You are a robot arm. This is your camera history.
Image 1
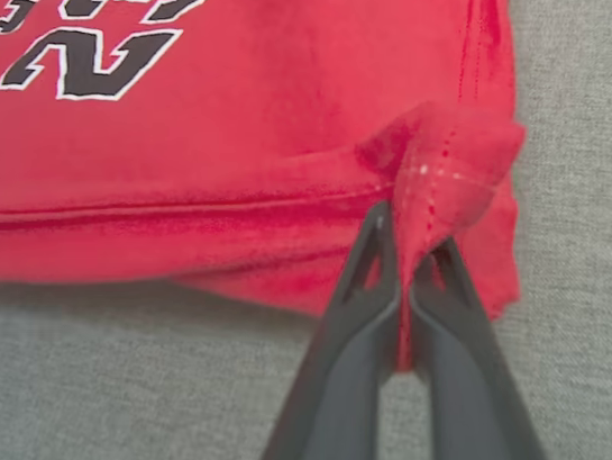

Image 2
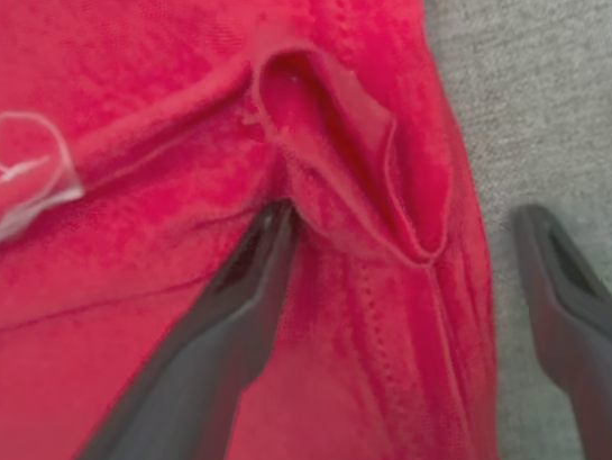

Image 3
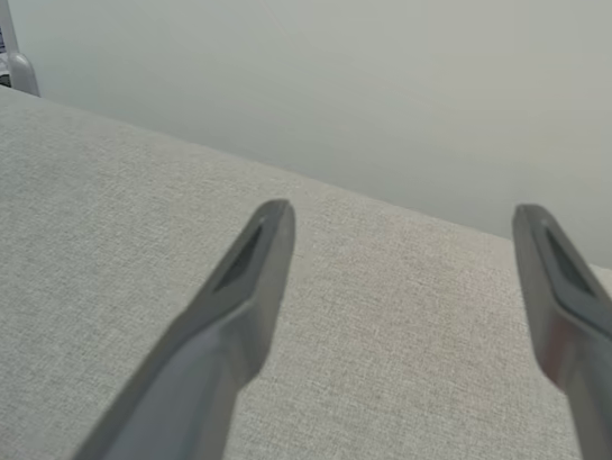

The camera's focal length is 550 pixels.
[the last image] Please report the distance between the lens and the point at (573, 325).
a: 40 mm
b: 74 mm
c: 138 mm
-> b
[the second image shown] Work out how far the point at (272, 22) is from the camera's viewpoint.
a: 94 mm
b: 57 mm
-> a
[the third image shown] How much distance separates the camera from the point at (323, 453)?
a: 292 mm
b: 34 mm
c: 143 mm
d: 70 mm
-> a
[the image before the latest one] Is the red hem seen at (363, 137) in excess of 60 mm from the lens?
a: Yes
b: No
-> a
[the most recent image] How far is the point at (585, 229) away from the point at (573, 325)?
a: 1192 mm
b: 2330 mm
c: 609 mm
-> c
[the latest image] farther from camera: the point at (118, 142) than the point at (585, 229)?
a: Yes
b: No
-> b
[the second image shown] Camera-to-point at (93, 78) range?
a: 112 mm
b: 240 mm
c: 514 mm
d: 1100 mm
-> a
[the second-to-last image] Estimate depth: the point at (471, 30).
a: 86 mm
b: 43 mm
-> a
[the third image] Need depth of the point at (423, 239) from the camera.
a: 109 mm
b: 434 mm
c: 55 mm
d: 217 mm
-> b
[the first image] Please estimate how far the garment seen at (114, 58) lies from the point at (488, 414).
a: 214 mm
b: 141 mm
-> a
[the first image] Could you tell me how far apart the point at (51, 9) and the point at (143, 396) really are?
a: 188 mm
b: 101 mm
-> a
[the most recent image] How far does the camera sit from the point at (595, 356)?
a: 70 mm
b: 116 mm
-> a
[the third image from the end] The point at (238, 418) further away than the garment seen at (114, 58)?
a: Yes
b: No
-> b
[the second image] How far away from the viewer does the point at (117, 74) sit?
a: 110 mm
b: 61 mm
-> a
